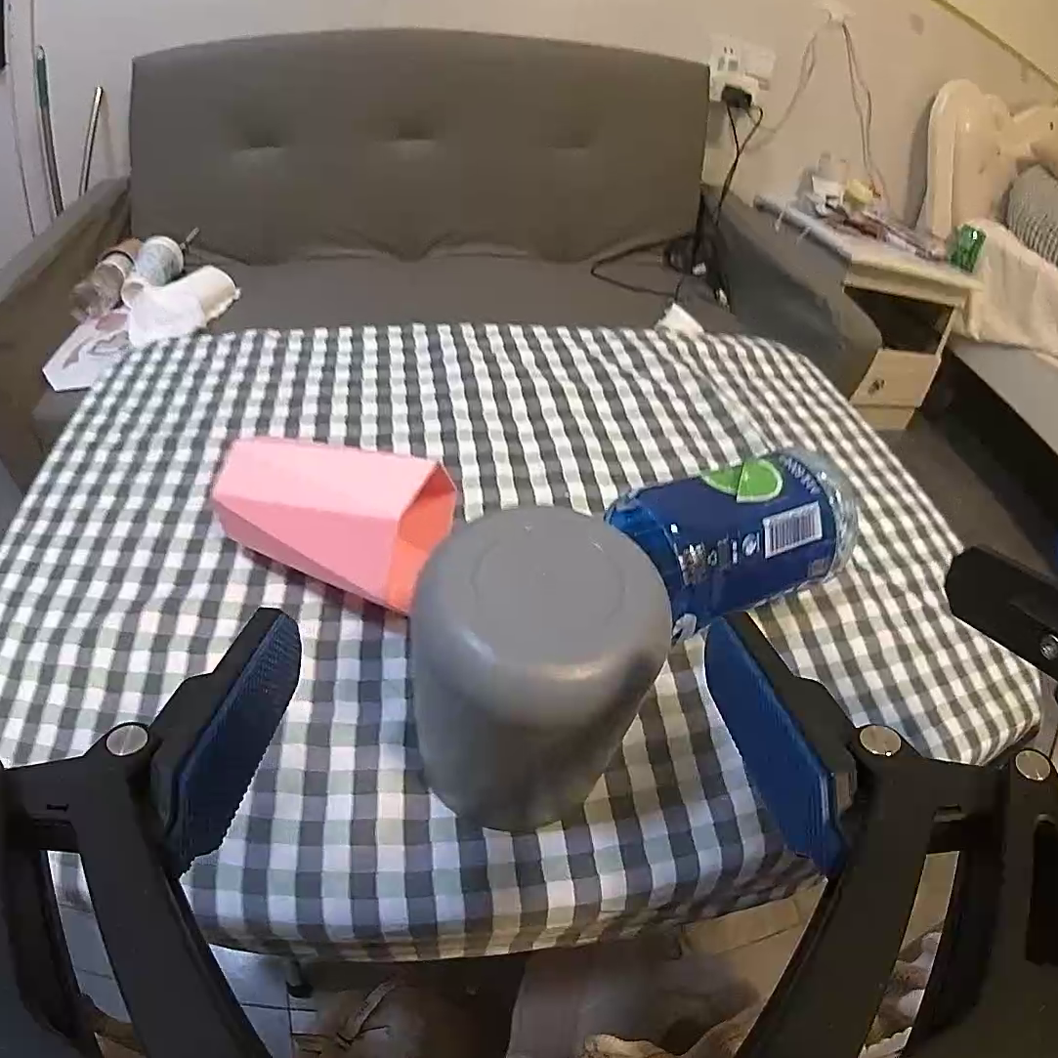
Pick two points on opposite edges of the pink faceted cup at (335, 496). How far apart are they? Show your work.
Actual size ≈ 5.6 cm
Edges: (303, 572), (356, 448)
Apparent size = √((356 - 303)² + (572 - 448)²) = 135 px
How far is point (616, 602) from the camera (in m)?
0.143
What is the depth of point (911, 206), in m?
1.284
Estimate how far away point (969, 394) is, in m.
1.384
